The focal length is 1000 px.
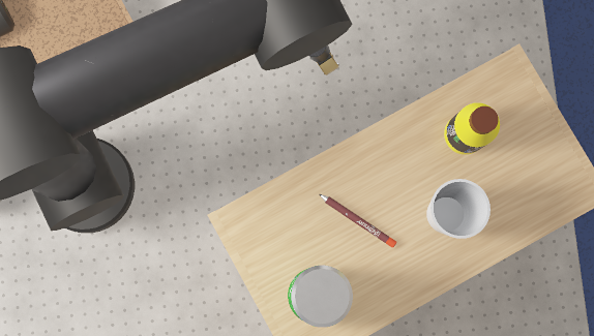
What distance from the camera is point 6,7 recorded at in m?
1.54

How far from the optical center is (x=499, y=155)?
1.22 metres

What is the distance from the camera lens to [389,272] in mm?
1201

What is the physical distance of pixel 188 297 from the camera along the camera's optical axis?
149.6 centimetres

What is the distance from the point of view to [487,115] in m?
1.12

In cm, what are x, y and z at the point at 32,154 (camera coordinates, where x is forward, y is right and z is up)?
(92.2, -24.5, 1.2)

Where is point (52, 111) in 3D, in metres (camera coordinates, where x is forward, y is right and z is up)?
(0.951, -0.234, 0.054)

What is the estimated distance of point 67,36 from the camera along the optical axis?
1.53 meters

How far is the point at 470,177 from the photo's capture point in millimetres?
1219

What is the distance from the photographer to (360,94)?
1.54 m

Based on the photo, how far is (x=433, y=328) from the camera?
150.6 cm
